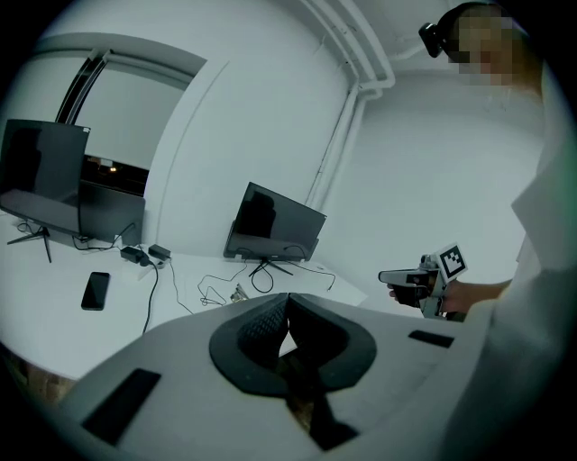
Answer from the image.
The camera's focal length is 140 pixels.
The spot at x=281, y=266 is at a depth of 38.2 inches.
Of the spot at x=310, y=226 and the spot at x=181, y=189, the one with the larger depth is the spot at x=310, y=226.
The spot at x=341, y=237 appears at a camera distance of 48.5 inches.
